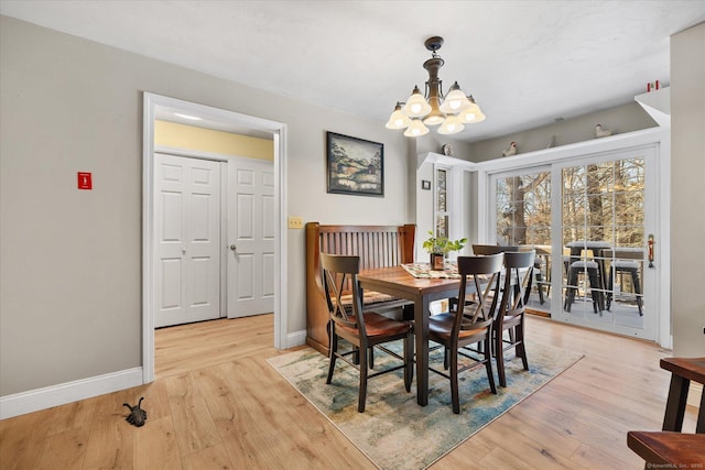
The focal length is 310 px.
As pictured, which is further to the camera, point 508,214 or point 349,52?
point 508,214

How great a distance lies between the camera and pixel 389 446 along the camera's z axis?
1612 mm

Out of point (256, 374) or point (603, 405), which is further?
point (256, 374)

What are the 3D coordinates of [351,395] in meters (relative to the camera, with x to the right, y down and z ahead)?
(0.00, 1.09, 2.10)

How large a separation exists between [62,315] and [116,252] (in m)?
0.49

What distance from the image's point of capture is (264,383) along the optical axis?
2.31 m

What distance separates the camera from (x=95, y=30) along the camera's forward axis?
6.68ft

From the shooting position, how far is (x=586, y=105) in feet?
10.7

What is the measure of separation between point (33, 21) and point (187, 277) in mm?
2655

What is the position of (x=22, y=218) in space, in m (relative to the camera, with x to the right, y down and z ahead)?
(-2.06, -0.10, 1.93)

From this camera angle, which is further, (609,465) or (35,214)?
(35,214)

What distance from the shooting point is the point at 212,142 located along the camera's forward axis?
154 inches

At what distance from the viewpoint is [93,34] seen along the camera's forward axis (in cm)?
208

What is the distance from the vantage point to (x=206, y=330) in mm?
3543

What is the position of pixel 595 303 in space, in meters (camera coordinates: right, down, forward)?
(2.75, 0.77, 3.50)

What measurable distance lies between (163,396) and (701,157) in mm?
3885

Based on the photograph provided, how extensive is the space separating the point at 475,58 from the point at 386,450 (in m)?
2.70

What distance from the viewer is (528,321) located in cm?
383

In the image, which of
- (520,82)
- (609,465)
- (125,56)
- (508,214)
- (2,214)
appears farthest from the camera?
(508,214)

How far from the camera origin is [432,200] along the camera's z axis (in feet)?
13.8

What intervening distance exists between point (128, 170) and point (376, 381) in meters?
2.39

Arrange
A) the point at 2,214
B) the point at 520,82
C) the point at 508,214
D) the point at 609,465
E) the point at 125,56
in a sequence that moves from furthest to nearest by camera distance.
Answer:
the point at 508,214, the point at 520,82, the point at 125,56, the point at 2,214, the point at 609,465

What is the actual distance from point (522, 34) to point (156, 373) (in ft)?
12.0
